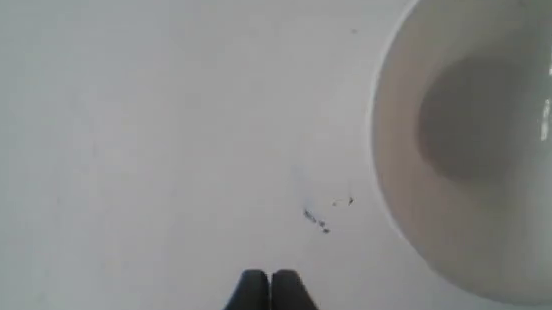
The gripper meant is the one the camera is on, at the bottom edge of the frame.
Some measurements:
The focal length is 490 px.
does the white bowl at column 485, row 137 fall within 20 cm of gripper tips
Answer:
yes
